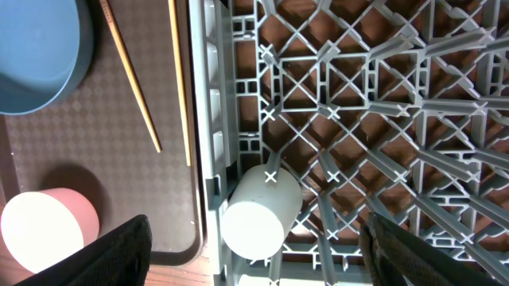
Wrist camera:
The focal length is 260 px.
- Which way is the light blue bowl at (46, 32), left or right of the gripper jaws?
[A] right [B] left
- B
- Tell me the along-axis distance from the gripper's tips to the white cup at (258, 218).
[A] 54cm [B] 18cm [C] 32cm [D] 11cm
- D
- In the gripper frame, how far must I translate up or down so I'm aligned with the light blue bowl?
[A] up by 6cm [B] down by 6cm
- A
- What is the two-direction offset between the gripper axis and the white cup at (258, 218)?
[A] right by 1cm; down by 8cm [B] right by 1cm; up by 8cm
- A
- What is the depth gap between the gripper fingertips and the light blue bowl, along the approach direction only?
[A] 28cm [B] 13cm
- A
